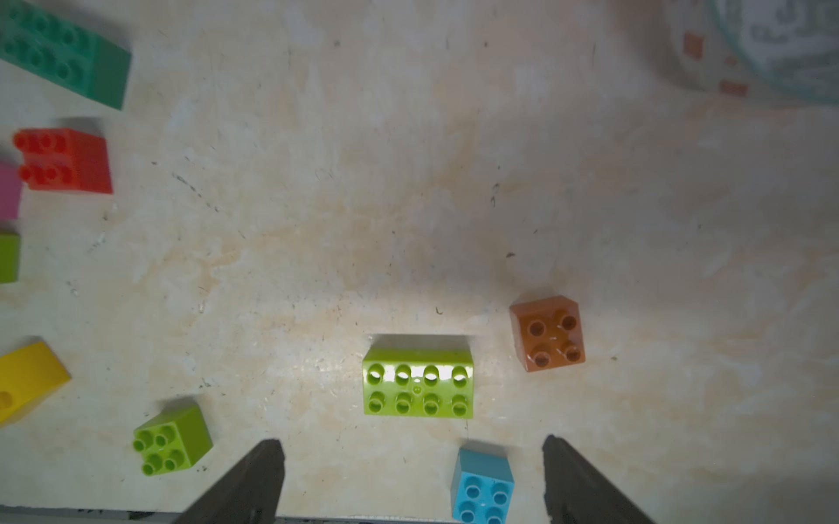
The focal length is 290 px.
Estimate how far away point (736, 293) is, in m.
0.160
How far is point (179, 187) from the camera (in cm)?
18.2
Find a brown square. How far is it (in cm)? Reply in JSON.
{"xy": [546, 321], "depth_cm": 15.6}
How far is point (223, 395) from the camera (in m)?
0.203
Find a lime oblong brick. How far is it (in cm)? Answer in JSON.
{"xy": [417, 383], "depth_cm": 16.9}
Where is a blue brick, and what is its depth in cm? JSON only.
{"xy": [482, 483], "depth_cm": 17.3}
